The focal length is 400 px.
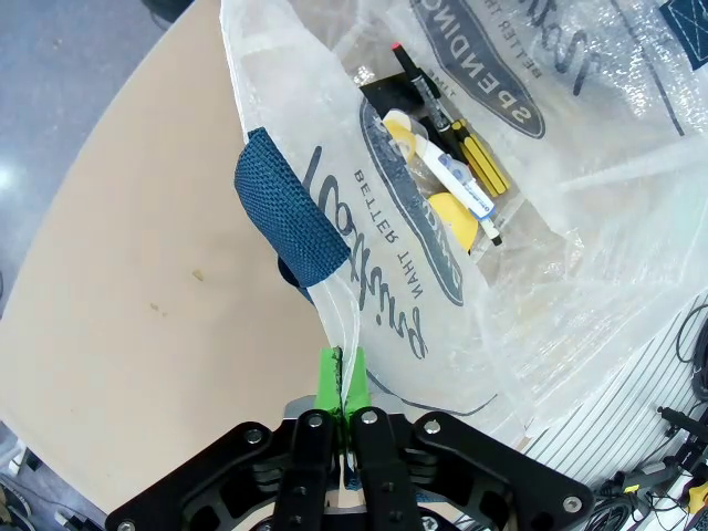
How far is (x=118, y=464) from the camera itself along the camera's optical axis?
1.285ft

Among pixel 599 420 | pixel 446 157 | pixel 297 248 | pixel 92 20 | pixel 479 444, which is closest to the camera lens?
pixel 479 444

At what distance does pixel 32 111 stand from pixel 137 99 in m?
1.373

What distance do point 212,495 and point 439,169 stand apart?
1.035 ft

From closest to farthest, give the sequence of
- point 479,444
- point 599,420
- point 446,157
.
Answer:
point 479,444 → point 446,157 → point 599,420

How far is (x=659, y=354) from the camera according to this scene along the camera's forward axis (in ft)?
1.906

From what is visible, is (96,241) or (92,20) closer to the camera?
(96,241)

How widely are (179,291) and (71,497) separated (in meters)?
1.890

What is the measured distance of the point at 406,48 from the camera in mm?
308

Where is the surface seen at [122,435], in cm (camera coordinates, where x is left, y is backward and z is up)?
(27.2, -38.7, -19.4)

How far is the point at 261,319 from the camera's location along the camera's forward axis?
38.0 cm

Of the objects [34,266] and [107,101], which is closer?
[34,266]

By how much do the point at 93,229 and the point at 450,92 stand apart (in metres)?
0.374

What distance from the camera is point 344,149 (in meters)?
0.197

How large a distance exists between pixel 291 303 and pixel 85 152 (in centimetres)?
27.8

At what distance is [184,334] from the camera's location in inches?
14.87

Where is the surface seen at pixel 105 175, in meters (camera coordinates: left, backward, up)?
(0.257, -0.352, 0.098)

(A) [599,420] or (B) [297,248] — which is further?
(A) [599,420]

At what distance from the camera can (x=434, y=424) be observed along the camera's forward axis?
0.103 metres

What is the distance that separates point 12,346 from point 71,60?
1.336 meters

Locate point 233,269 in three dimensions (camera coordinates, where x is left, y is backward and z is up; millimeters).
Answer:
(115, -373, 1)

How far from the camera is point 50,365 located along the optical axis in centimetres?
37.1

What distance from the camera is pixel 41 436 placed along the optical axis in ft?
1.245
